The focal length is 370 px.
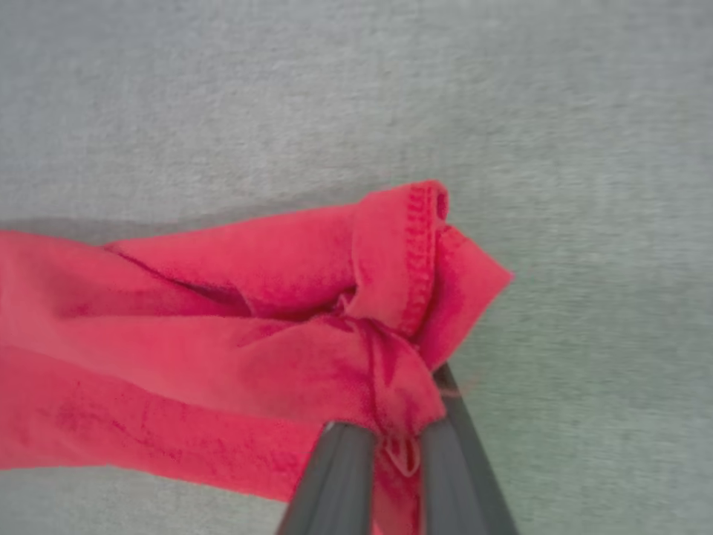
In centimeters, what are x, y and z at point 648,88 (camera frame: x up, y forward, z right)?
(7.8, 14.3, 12.6)

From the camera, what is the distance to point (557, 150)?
14.9cm

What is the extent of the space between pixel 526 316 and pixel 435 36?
0.445ft

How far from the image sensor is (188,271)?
0.16 meters

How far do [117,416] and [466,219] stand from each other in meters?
0.19

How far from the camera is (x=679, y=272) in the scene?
13.4 cm

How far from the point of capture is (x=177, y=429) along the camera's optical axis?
0.559 feet

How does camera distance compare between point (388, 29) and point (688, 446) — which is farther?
point (388, 29)

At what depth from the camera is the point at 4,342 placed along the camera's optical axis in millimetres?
200

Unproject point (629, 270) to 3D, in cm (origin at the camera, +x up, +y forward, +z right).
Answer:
(-0.1, 13.8, 11.1)

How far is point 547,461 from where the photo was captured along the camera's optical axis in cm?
14.1

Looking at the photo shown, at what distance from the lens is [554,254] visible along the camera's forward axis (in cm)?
14.6

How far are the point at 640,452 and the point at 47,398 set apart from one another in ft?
0.90

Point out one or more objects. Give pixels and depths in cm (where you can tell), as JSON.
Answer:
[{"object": "grey cushion", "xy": [659, 223], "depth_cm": 13.7}, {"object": "red shirt", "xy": [177, 357]}]

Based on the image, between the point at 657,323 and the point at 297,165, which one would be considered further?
the point at 297,165

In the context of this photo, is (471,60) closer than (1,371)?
Yes

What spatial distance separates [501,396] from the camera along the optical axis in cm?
14.7

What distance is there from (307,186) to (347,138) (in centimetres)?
2.9
